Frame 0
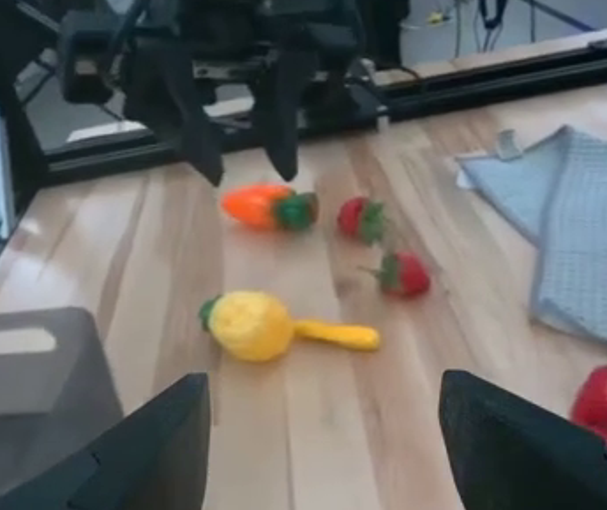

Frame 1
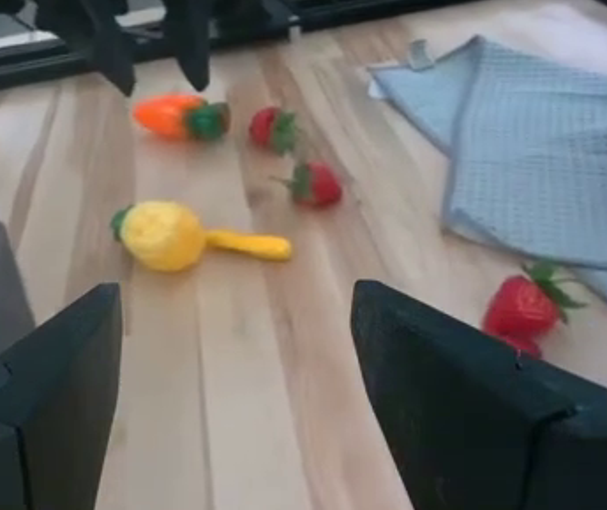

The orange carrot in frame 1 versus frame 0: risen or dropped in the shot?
risen
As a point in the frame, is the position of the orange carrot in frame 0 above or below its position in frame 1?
below
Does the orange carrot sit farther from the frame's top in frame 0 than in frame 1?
yes
